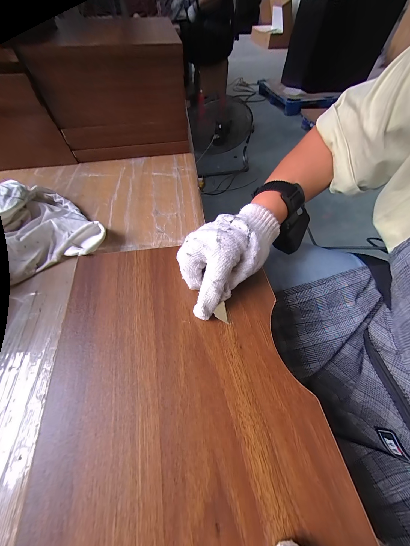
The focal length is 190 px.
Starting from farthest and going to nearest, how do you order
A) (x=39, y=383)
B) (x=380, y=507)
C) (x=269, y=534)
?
1. (x=380, y=507)
2. (x=39, y=383)
3. (x=269, y=534)

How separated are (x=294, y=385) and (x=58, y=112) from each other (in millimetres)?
549

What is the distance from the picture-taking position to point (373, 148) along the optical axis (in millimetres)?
206

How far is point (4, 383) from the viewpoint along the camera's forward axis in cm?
18.7

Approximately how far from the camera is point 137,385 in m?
0.17

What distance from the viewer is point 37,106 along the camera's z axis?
32.3 cm

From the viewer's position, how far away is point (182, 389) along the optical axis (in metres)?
0.17

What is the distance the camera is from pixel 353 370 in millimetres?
283

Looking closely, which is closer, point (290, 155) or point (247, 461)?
point (247, 461)

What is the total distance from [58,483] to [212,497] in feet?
0.36

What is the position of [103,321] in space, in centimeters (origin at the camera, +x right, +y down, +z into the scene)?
(-10.8, 5.2, 20.7)

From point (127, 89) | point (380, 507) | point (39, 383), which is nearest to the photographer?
point (39, 383)

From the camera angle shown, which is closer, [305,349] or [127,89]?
[305,349]

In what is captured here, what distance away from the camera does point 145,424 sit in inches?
6.28

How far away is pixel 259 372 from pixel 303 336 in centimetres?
16.4

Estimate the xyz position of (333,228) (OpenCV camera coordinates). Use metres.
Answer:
(0.960, -0.334, 1.446)

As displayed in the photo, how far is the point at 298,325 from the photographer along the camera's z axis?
32.5cm

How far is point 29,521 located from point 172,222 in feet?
1.03

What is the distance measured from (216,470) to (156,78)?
1.734 feet

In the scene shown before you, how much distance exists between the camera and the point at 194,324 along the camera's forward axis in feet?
0.68

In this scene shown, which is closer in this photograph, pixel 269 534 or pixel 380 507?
pixel 269 534

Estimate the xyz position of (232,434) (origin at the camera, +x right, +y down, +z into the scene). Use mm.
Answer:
(23, 132, 159)

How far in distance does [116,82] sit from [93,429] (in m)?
0.48
